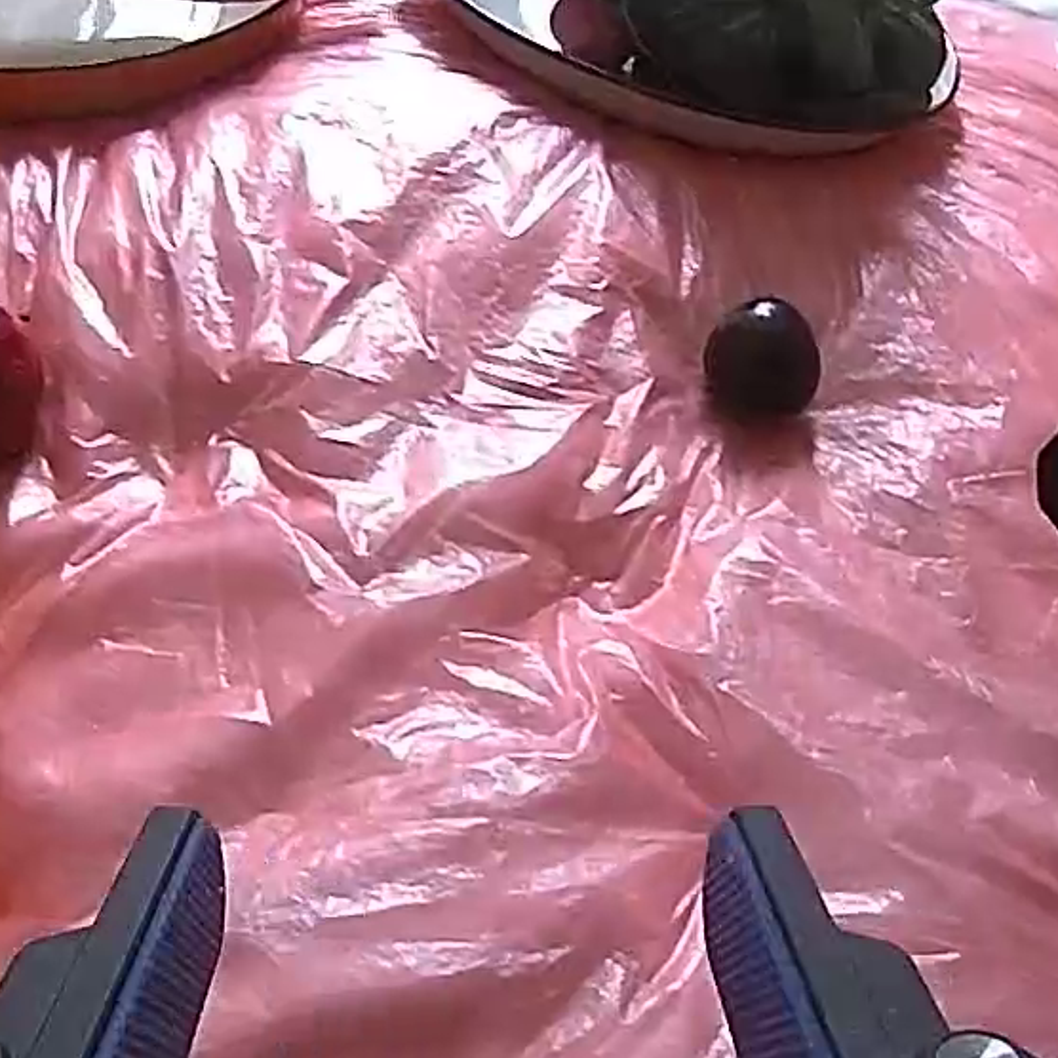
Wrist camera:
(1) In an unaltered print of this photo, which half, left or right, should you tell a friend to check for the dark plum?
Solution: Right
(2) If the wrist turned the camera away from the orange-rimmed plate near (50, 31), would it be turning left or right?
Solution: Right
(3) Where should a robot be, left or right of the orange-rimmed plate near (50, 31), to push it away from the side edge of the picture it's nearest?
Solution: Left
